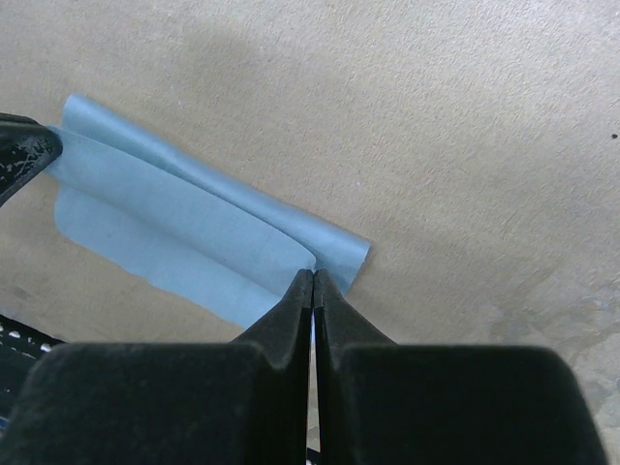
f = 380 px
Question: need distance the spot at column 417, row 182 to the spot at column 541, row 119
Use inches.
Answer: 2.0 inches

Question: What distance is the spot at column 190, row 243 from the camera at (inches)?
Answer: 6.7 inches

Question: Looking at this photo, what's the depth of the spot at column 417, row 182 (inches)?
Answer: 6.0 inches

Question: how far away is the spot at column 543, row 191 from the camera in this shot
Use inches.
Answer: 5.8 inches

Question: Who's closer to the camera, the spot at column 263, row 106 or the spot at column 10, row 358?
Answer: the spot at column 263, row 106

